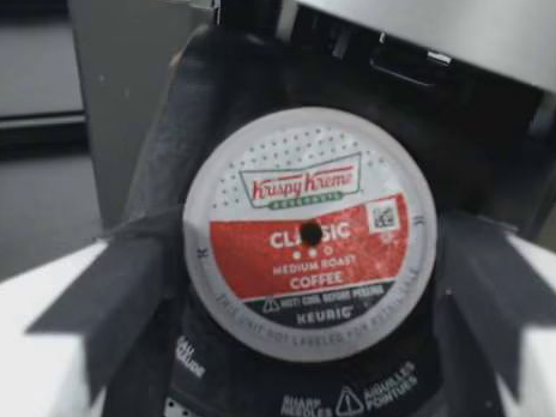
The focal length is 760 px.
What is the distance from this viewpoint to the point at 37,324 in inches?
2.91

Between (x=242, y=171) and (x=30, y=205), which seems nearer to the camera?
(x=242, y=171)

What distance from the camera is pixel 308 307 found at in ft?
0.38

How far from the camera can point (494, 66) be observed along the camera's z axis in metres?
0.13

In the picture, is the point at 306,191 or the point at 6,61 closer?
the point at 306,191

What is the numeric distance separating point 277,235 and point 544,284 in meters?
0.04

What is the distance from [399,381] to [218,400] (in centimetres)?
3.9

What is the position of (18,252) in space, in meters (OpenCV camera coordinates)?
(-0.167, 0.028, 0.495)

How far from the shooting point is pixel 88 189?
1.775 feet

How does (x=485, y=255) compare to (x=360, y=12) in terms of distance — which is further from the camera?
(x=360, y=12)

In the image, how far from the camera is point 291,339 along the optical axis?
0.386 ft

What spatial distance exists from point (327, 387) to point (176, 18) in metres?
0.13

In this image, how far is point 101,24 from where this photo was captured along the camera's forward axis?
0.834ft

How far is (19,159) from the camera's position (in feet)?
1.81

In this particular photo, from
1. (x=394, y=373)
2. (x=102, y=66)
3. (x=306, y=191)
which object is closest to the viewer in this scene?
(x=306, y=191)

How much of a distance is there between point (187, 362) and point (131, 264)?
0.08 meters

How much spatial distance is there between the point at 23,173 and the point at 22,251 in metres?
0.07

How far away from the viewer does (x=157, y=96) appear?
26.4cm

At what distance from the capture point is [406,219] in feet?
0.38

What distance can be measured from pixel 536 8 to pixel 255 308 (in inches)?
2.75

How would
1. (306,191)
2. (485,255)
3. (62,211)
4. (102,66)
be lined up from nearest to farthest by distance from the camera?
(485,255) < (306,191) < (102,66) < (62,211)

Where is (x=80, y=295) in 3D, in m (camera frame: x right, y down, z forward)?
(-0.021, 0.009, 0.082)

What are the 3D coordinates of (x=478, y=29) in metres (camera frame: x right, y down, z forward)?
(0.034, -0.030, 0.129)
